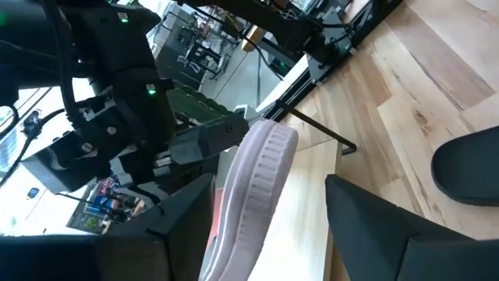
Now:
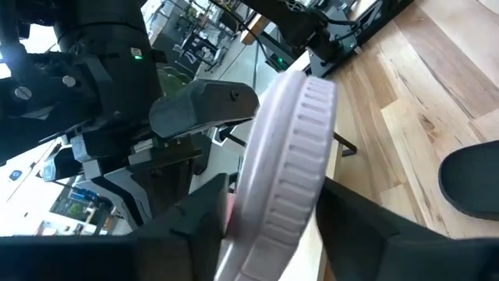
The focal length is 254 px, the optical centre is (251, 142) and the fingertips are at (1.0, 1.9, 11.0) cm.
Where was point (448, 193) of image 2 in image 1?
[440, 183]
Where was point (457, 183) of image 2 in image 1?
[449, 173]
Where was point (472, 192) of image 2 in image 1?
[463, 181]
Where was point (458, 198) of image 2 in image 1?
[449, 187]
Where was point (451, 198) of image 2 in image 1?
[444, 187]
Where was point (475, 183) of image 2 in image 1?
[464, 171]
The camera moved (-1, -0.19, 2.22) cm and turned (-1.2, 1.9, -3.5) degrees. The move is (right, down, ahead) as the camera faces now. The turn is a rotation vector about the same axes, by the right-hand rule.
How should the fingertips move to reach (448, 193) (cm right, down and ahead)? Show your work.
In image 1: (440, 183)
Lens distortion: small
Without the rotation = (440, 183) rotated by (1.2, -1.9, 3.5) degrees = (424, 188)
Parallax in x = 424 - 448 = -24 px
Pixels from centre = 424 - 251 = 173 px
Depth = (focal length * move right - pixels from centre * move ahead) / parallax = (254 * (-1) - 173 * 2.22) / (-24) = (-254 - 384.06) / (-24) = -638.06 / (-24) = 26.6 cm
Right of the camera ~ 21.0 cm
Down from the camera ~ 5.5 cm
Offset = (right, down, depth) - fingertips = (21.0, 5.5, 26.6) - (1.0, 1.9, 11.0) = (20.0, 3.6, 15.6) cm
Is that point where the fingertips would close? no
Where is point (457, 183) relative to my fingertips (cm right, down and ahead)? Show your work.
In image 1: (449, 173)
Lens distortion: small
Without the rotation = (449, 173) rotated by (1.2, -1.9, 3.5) degrees = (433, 178)
Parallax in x = 433 - 457 = -24 px
Pixels from centre = 433 - 251 = 182 px
Depth = (focal length * move right - pixels from centre * move ahead) / parallax = (254 * (-1) - 182 * 2.22) / (-24) = (-254 - 404.04) / (-24) = -658.04 / (-24) = 27.4 cm
Right of the camera ~ 22.6 cm
Down from the camera ~ 4.5 cm
Offset = (right, down, depth) - fingertips = (22.6, 4.5, 27.4) - (1.0, 1.9, 11.0) = (21.6, 2.6, 16.4) cm
Is that point where the fingertips would close? no
